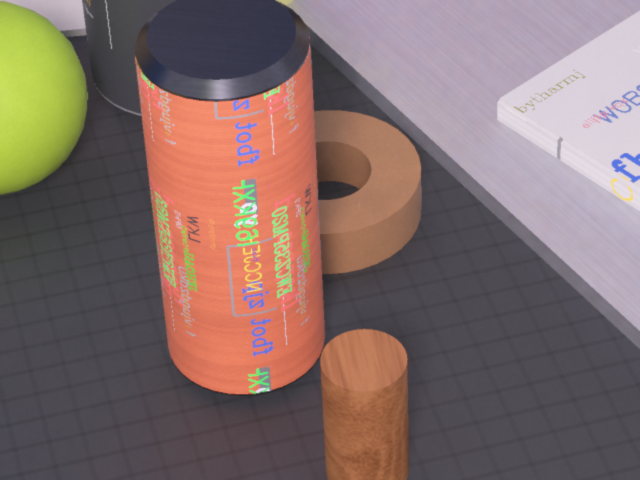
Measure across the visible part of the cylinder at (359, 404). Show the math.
True span: about 2.6 cm
Edge pixels: (323, 405), (407, 404)
Span in the image = sqrt((407 - 323)^2 + (405 - 404)^2) = 84 px
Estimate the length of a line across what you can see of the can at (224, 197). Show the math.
True span: about 5.2 cm
Edge pixels: (152, 201), (317, 192)
Span in the image = sqrt((317 - 152)^2 + (201 - 192)^2) = 165 px
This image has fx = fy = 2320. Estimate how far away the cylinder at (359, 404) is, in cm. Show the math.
Depth = focal length * true span / span in the image = 2320 * 2.6 / 84 = 71.8 cm
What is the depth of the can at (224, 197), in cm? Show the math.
Depth = focal length * true span / span in the image = 2320 * 5.2 / 165 = 73.1 cm
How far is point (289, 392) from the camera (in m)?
0.771
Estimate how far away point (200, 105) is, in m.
0.682
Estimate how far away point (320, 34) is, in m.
0.901
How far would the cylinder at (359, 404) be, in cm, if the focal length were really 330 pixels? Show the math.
Depth = focal length * true span / span in the image = 330 * 2.6 / 84 = 10.2 cm
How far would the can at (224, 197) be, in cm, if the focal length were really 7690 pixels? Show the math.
Depth = focal length * true span / span in the image = 7690 * 5.2 / 165 = 242.4 cm
